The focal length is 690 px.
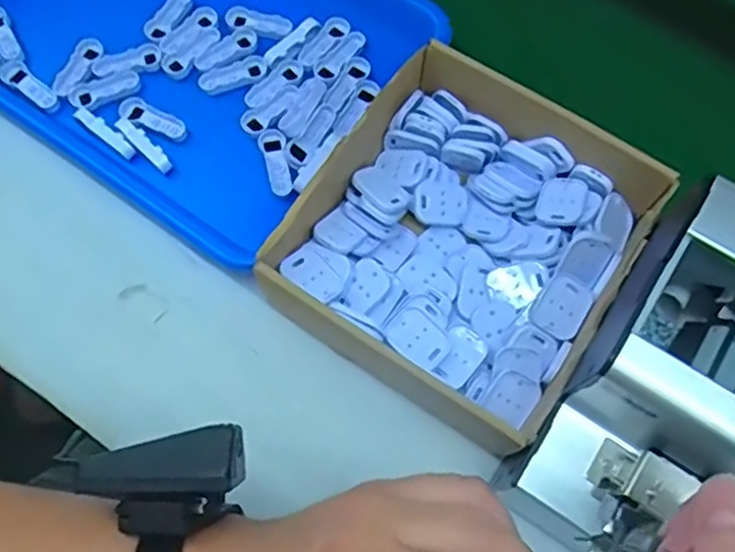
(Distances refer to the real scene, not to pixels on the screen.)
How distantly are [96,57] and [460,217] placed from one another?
0.298 meters

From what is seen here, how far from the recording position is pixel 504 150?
0.474m

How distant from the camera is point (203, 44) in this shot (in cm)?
52.2

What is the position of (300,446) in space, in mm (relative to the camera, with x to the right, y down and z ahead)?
(-43, 110, 441)

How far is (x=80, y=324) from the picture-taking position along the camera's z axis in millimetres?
453

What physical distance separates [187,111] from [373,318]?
21.6 centimetres

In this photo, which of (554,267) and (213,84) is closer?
(554,267)

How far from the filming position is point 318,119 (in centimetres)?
49.2

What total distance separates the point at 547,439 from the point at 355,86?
292 mm

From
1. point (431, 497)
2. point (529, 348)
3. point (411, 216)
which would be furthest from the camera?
point (411, 216)

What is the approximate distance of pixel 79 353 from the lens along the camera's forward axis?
44.5 cm

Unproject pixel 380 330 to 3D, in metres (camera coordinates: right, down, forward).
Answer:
(0.008, 0.034, 0.433)

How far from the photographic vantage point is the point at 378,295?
44.4 cm

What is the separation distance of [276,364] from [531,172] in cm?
21.7

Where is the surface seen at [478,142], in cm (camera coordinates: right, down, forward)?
(7.6, -9.2, 46.9)

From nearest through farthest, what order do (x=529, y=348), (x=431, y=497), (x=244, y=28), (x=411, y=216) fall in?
(x=431, y=497), (x=529, y=348), (x=411, y=216), (x=244, y=28)

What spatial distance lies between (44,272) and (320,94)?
0.226 meters

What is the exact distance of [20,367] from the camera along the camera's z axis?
441 millimetres

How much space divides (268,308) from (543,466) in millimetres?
200

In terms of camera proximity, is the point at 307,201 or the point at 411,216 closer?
the point at 307,201

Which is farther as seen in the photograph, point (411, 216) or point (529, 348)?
point (411, 216)

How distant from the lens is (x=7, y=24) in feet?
1.740

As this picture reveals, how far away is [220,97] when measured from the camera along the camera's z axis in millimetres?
512
